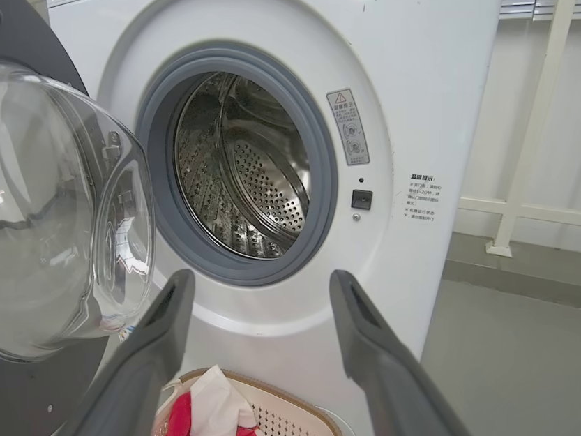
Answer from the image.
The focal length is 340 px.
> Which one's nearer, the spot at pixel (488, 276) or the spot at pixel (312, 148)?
the spot at pixel (312, 148)
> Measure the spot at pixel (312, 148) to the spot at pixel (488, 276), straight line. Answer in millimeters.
about 967 millimetres
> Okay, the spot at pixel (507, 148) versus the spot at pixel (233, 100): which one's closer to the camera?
the spot at pixel (233, 100)
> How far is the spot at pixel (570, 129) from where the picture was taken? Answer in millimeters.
about 1083 millimetres
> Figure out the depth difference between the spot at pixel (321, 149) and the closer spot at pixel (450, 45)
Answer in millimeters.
about 93 millimetres
